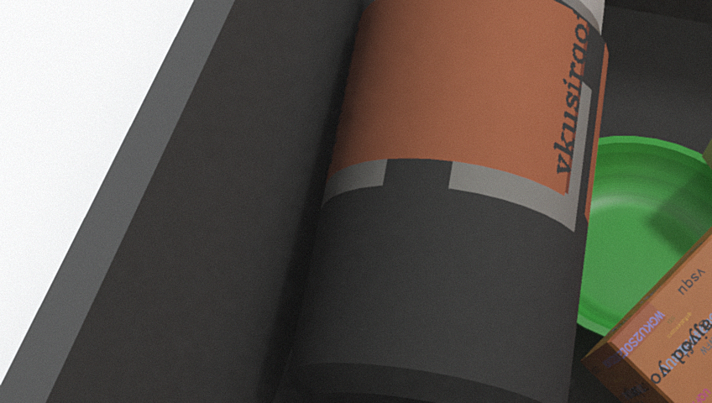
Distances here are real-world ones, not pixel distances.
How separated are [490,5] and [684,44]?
0.169 meters

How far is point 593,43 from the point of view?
0.335 meters

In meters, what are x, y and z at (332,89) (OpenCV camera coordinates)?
(-0.007, -0.033, 0.352)

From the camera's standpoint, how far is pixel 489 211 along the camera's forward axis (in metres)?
0.303

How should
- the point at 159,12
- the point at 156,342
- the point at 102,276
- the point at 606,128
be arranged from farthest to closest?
the point at 159,12 → the point at 606,128 → the point at 156,342 → the point at 102,276

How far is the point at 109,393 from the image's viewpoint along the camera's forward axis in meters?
0.204

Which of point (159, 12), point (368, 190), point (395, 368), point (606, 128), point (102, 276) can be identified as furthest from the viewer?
point (159, 12)

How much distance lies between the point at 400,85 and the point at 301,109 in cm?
2.9

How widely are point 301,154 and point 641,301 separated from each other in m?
0.104

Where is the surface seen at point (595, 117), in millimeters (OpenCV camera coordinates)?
(68, -24, 335)

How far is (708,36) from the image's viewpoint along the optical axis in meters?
0.466

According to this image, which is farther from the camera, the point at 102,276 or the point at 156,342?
the point at 156,342

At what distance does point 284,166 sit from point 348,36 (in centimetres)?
7.0

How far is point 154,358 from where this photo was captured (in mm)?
227

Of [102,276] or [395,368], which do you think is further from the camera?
[395,368]

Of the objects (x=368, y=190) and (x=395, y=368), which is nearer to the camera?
(x=395, y=368)

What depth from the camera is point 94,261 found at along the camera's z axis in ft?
0.626

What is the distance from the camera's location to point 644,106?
443 mm

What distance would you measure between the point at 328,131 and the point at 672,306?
11.5 centimetres

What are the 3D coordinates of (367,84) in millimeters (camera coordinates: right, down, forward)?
(3, -33, 330)

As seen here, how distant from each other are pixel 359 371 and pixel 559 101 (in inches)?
3.62

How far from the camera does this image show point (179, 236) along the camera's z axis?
0.226 meters

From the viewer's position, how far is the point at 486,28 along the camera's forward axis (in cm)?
32.0
